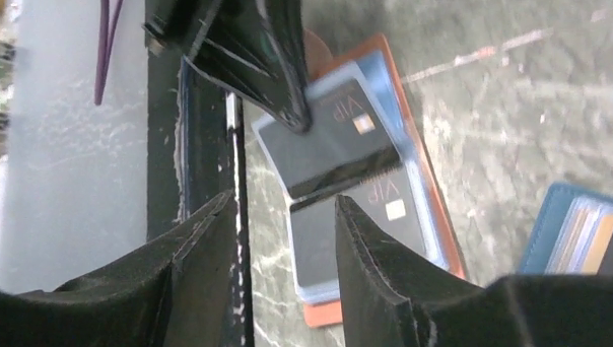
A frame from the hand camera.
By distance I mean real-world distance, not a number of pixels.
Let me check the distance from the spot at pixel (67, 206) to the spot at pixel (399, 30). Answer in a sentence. It comes to 43.2 centimeters.
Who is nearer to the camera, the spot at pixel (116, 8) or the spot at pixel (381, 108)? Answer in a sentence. The spot at pixel (381, 108) is closest.
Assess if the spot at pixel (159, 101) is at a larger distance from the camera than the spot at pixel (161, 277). yes
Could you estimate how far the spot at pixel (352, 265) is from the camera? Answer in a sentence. It's roughly 9.5 centimeters from the lens.
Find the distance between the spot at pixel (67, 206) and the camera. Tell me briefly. Around 50.9 centimeters.
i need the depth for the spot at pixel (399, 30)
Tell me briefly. Approximately 27.0 centimeters.
